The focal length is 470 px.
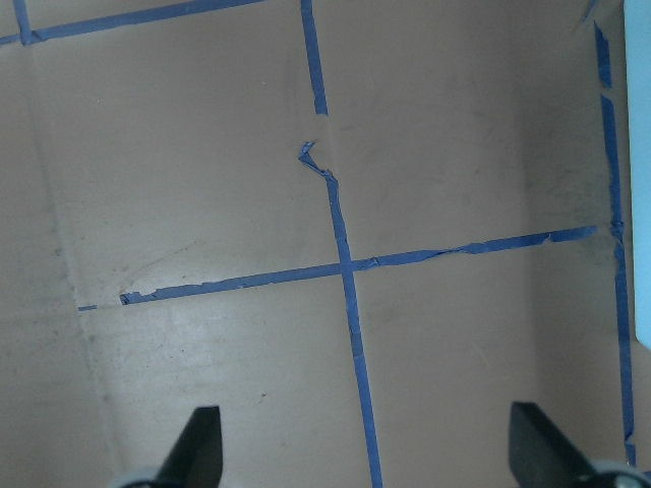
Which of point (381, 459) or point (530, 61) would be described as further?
point (381, 459)

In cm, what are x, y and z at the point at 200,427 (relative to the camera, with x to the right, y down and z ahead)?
(-3.6, 5.1, 12.9)

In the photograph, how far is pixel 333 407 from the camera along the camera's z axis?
1.448 feet

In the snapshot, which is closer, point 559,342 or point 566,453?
point 566,453

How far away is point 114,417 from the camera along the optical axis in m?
0.45

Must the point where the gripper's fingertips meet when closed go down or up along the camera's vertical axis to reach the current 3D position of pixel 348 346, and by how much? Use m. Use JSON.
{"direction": "down", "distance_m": 0.037}

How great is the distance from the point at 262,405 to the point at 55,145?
30.0 centimetres

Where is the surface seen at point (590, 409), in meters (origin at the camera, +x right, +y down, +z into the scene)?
(0.239, 0.156, 0.433)

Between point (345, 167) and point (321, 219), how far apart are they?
50 millimetres

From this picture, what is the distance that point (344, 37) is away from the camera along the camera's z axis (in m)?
0.39

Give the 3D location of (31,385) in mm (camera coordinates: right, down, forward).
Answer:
(-288, 139, 449)

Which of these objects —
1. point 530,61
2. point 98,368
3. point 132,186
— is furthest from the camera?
point 98,368

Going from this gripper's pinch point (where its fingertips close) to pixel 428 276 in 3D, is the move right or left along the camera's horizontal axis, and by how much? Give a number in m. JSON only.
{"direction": "right", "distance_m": 0.076}

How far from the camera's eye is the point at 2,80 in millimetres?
406

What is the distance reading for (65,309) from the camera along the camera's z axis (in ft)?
1.43

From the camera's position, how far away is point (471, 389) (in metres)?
0.43

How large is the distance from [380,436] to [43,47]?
460 millimetres

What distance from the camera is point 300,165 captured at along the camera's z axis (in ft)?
1.34

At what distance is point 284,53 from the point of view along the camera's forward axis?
1.298 ft

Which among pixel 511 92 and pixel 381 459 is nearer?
pixel 511 92

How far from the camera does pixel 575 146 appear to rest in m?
0.40

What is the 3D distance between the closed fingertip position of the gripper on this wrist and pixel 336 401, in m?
0.29

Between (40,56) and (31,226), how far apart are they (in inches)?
5.87

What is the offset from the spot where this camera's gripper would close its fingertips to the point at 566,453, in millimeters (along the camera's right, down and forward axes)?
(46, -8, -46)

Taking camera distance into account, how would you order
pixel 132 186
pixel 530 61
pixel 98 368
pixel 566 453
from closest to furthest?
pixel 566 453 → pixel 530 61 → pixel 132 186 → pixel 98 368

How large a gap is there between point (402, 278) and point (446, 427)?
150 millimetres

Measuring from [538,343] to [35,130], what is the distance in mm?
487
